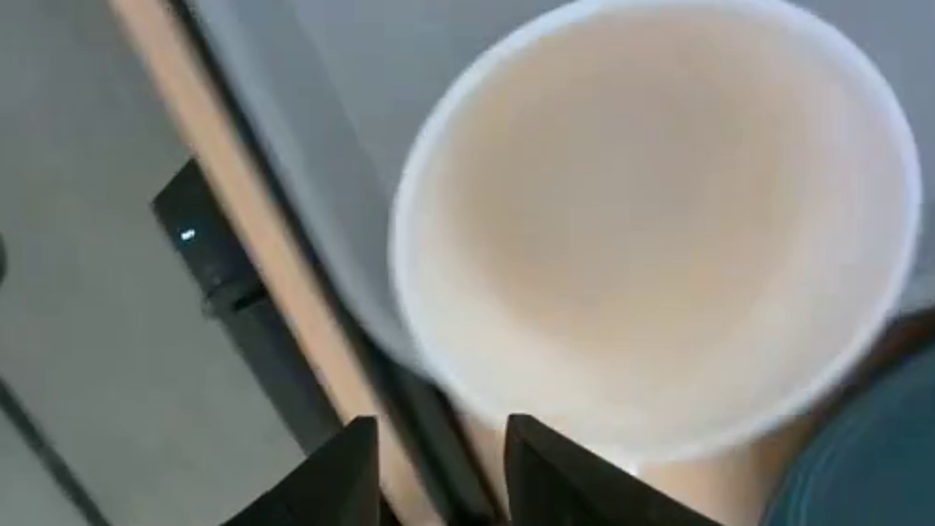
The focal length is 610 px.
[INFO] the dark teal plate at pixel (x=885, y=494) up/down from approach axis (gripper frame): Down by 59 millimeters
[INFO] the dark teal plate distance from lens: 195 millimeters
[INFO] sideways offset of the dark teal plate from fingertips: Right by 149 millimeters
